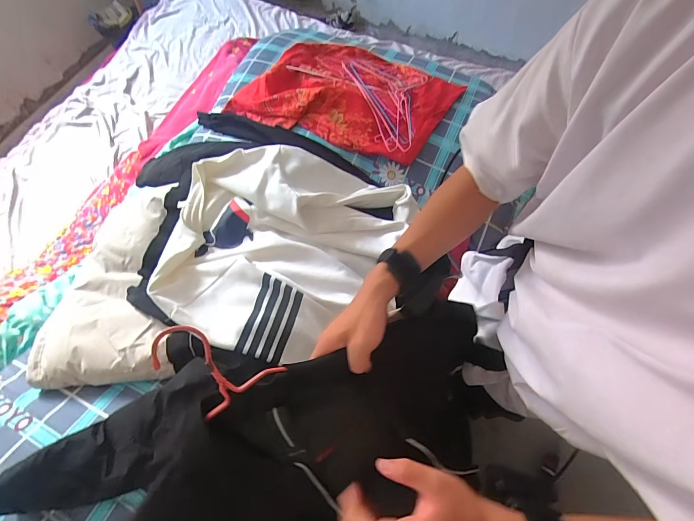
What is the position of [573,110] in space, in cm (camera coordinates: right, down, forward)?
(17.3, -11.5, 26.4)

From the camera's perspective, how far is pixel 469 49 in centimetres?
243.7

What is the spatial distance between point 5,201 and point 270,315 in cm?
132.0

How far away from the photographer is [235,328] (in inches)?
27.88

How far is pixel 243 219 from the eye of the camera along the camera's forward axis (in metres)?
0.826

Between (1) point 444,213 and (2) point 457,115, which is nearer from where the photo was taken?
(1) point 444,213

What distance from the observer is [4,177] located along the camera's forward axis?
135.3 cm

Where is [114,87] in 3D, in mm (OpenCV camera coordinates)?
(-1003, -748, 1488)

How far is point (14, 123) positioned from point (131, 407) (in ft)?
7.797

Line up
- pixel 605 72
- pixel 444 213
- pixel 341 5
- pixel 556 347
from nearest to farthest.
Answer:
pixel 605 72
pixel 556 347
pixel 444 213
pixel 341 5

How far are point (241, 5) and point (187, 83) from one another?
1.486ft

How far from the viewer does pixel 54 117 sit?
57.99 inches

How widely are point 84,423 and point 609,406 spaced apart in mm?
870

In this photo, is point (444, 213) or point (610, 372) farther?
point (444, 213)

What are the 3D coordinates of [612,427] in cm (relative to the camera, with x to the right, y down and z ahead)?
(19.8, 12.4, 25.7)

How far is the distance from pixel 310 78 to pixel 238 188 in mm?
486

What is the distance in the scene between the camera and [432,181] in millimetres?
1039

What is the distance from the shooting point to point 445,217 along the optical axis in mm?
444

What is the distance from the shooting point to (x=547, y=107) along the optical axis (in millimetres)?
286

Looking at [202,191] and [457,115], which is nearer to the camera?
[202,191]

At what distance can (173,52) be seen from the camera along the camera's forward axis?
5.071 feet

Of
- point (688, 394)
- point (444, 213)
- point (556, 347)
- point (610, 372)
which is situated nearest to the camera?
point (688, 394)

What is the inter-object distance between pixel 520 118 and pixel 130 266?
940mm
